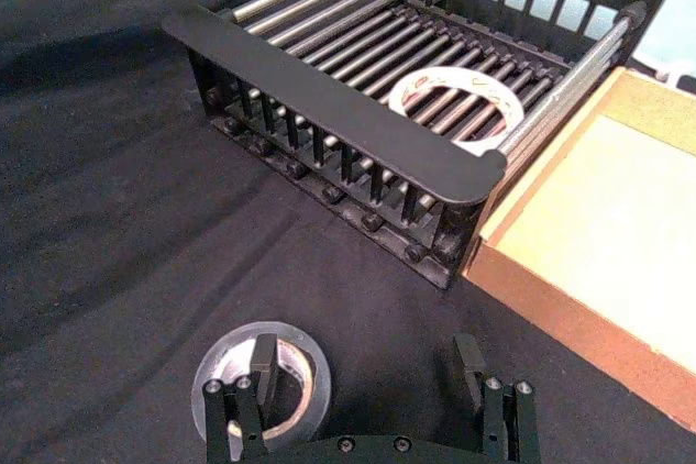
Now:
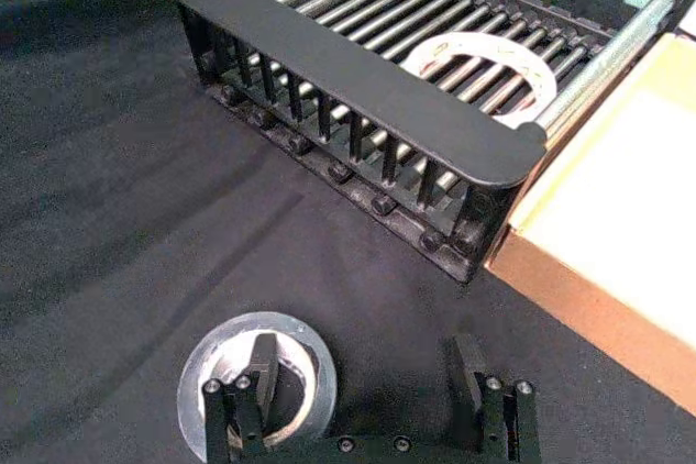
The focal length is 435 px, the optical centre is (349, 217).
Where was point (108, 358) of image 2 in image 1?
[129, 363]
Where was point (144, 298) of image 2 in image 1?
[160, 309]
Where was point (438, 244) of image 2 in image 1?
[420, 256]
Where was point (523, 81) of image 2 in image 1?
[496, 110]
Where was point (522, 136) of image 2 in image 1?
[486, 162]
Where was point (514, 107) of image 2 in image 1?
[487, 132]
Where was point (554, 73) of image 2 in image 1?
[522, 102]
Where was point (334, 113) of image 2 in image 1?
[327, 141]
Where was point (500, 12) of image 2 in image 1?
[475, 47]
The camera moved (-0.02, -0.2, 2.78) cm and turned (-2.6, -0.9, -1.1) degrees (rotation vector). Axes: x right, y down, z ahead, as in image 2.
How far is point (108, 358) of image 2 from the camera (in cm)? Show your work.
Match in image 1: (129, 363)
Lens distortion: small
Without the rotation = (129, 363) rotated by (2.6, 0.9, 1.1) degrees = (138, 336)
Disparity in x = 138 - 108 = 30 px
Pixels from centre = 138 - 349 = -211 px
Depth = (focal length * move right - pixels from centre * move ahead) / disparity = (435 * (-0.02) - (-211) * 2.78) / 30 = (-8.7 - (-586.58)) / 30 = 577.88 / 30 = 19.3 cm
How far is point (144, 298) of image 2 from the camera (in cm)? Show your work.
Match in image 1: (160, 309)
Lens distortion: small
Without the rotation = (160, 309) rotated by (2.6, 0.9, 1.1) degrees = (168, 285)
Disparity in x = 168 - 144 = 24 px
Pixels from centre = 168 - 349 = -181 px
Depth = (focal length * move right - pixels from centre * move ahead) / disparity = (435 * (-0.02) - (-181) * 2.78) / 24 = (-8.7 - (-503.18)) / 24 = 494.48 / 24 = 20.6 cm
